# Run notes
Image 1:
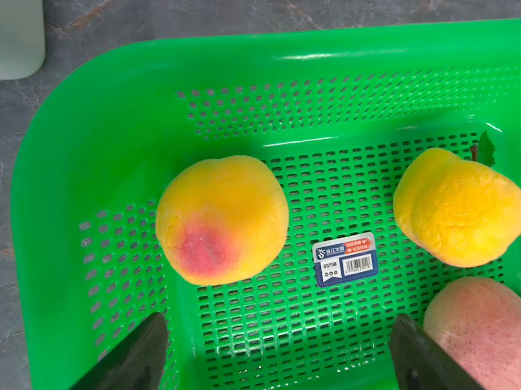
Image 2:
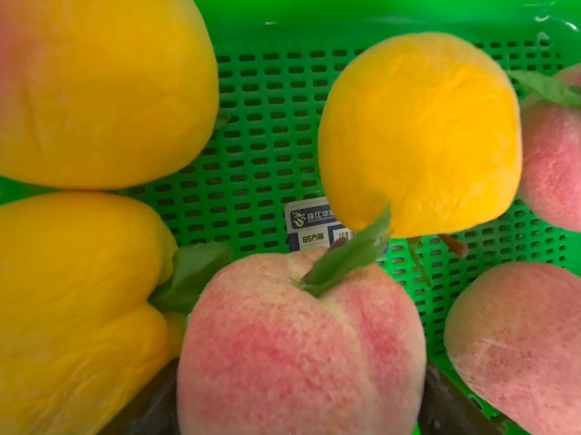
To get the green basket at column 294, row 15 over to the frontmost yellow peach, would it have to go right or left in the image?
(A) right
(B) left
B
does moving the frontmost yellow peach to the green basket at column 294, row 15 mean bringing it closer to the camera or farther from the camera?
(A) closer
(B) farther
B
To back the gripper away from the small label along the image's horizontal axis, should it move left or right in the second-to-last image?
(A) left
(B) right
A
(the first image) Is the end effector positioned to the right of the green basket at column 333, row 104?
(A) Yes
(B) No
B
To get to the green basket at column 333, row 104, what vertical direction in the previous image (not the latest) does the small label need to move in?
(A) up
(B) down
A
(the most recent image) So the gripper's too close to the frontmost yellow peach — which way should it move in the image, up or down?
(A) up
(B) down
B
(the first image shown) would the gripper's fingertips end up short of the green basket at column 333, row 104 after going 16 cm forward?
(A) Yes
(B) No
B
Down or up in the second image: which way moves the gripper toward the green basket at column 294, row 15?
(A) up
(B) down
A
